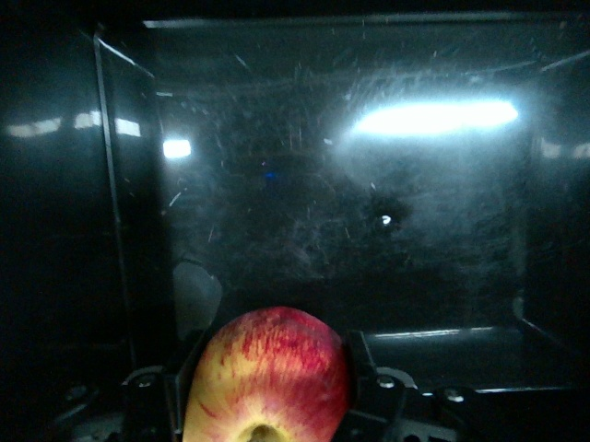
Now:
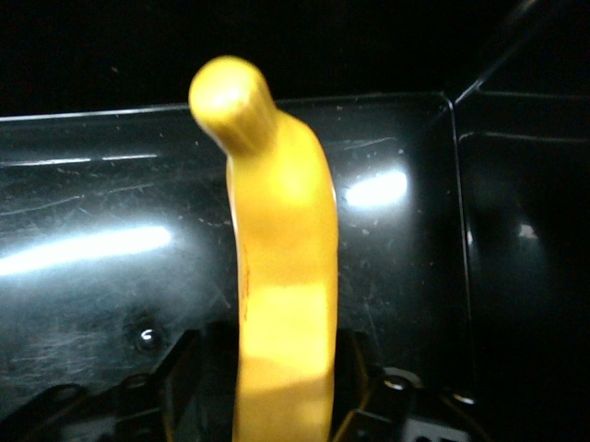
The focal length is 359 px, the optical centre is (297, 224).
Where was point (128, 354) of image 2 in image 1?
[366, 235]
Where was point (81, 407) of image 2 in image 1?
on the gripper
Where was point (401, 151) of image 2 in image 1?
out of view
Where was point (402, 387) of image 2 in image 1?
on the gripper
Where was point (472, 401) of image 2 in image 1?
on the gripper
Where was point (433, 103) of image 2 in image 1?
out of view
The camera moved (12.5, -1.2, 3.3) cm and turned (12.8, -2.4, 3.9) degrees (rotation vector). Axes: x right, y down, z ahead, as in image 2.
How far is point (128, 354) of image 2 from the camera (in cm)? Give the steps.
Match in image 1: (366, 235)
Lens distortion: small
Corrected for the turn = (366, 235) rotated by (-12.8, 2.4, -3.9) degrees = (388, 312)
Disparity in x = 388 − 128 = 260 px
Pixels from centre = 388 − 297 = 91 px
Depth = (focal length × move right − pixels from centre × move ahead) / disparity = (359 × 12.5 − 91 × 3.3) / 260 = (4487.5 − 300.3) / 260 = 4187.2 / 260 = 16.1 cm
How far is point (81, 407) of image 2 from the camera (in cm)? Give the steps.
Match in image 1: it moves with the camera, so can't triangulate
Depth ≈ 10.3 cm
